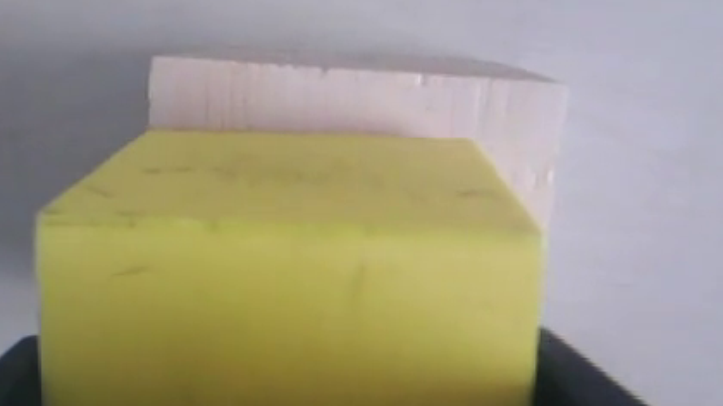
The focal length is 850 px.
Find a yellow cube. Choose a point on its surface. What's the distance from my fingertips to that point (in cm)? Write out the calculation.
Where the fingertips would meet: at (284, 398), depth ≈ 12.0 cm
Yellow cube: at (288, 320), depth ≈ 9.0 cm
Forward = object depth − fingertip depth = 9.0 − 12.0 = -3.0 cm
Right of the fingertips ≈ 0.0 cm
Down from the fingertips ≈ -1.7 cm
Total distance = √(forward² + right² + down²) = √((-3.0)² + 0.0² + (-1.7)²) = 3.4 cm
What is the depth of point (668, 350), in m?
0.240
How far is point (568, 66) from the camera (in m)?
0.233
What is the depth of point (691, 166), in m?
0.232
